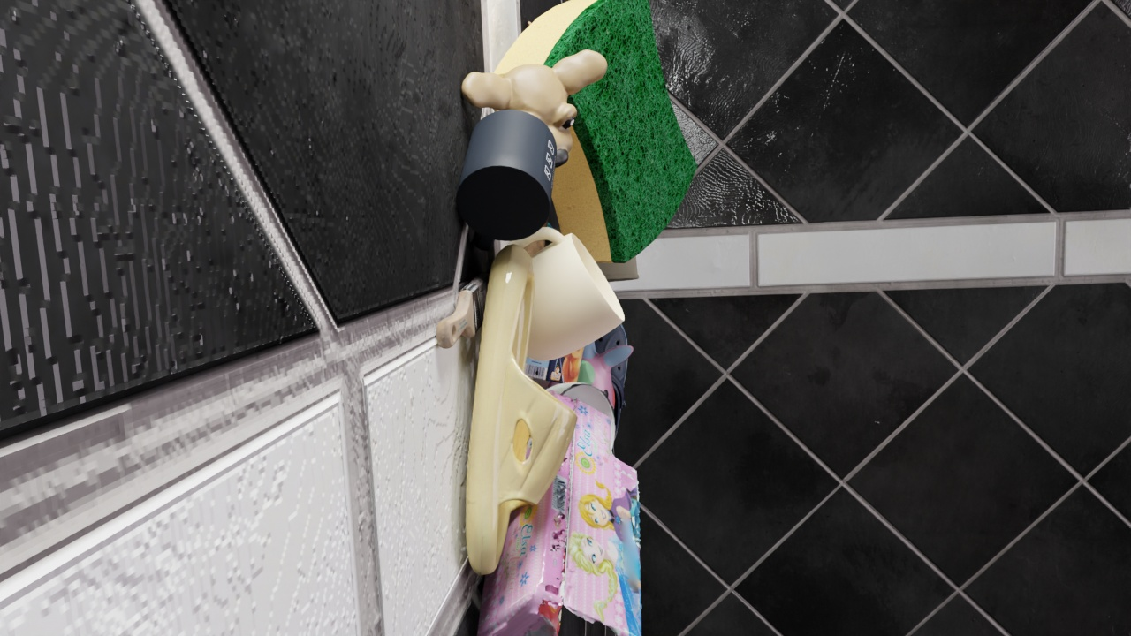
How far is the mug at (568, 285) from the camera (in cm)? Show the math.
Opposite edges: (531, 235), (582, 348)
Physical size ≈ 11.4 cm
Size in the image = √((582 - 531)² + (348 - 235)²) = 124 px
Focal length ≈ 810 px
Depth = focal length · physical size / size in the image = 810 · 11.4 / 124 = 74.5 cm
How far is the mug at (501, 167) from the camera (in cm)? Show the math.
Opposite edges: (506, 110), (506, 241)
Physical size ≈ 10.5 cm
Size in the image = 241 - 110 = 131 px
Depth = focal length · physical size / size in the image = 810 · 10.5 / 131 = 64.9 cm
